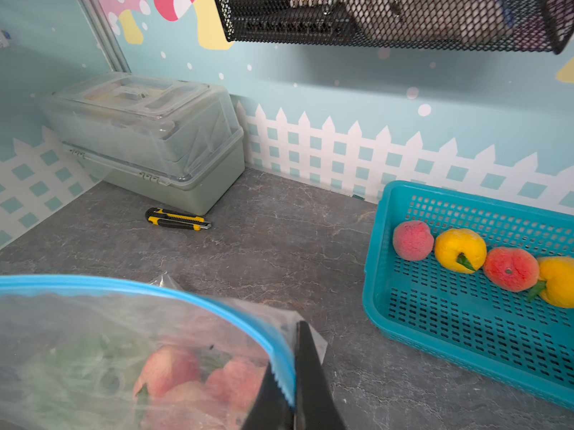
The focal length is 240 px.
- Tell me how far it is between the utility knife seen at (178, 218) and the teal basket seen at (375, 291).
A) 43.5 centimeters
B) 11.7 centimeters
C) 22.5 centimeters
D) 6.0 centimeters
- A)
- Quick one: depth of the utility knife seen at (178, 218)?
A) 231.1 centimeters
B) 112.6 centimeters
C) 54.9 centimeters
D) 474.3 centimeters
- C)
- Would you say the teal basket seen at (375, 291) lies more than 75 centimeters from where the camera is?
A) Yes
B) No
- B)
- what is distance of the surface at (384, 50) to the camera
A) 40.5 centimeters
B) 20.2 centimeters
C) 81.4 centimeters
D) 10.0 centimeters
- A)
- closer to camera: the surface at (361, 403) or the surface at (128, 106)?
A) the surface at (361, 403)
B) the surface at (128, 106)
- A)
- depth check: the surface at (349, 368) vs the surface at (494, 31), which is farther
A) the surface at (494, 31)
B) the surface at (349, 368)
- B)
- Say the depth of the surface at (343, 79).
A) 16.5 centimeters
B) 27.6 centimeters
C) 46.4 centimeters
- C)
